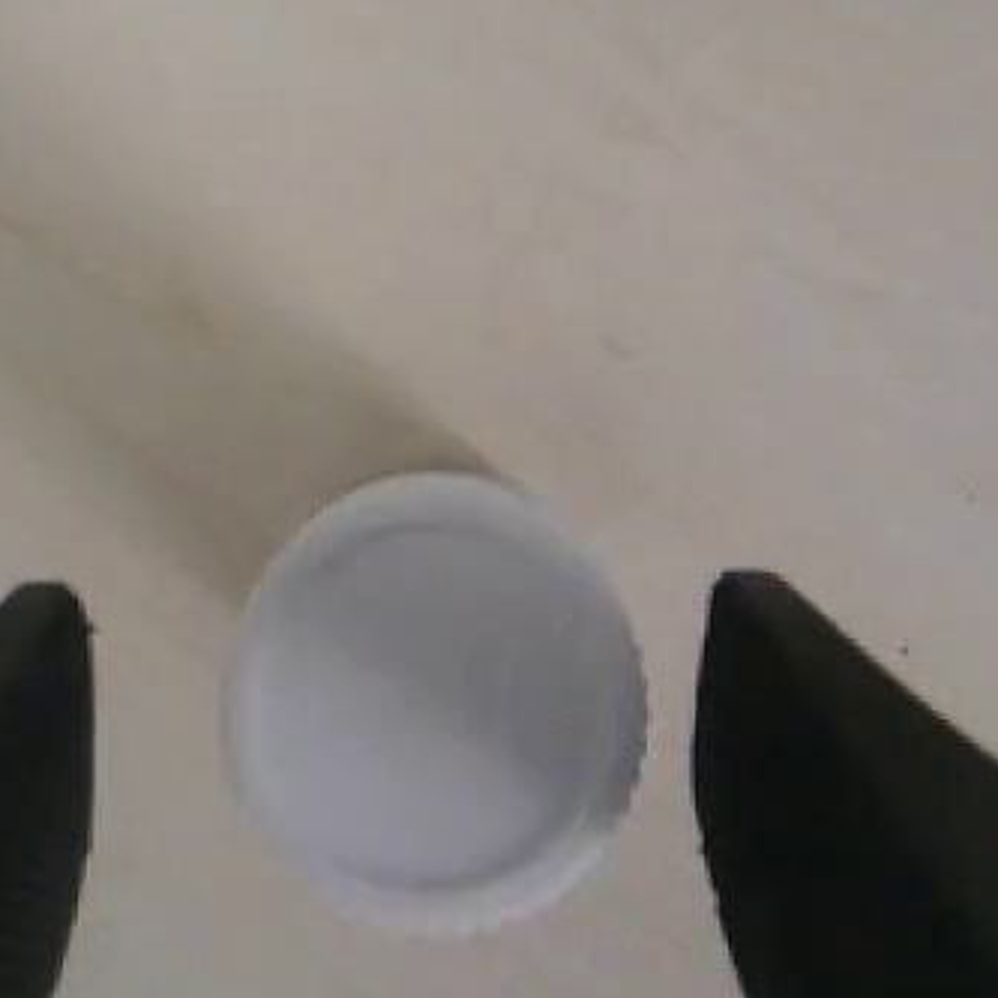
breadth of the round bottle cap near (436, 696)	3.5 cm
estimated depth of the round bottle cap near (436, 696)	12.3 cm
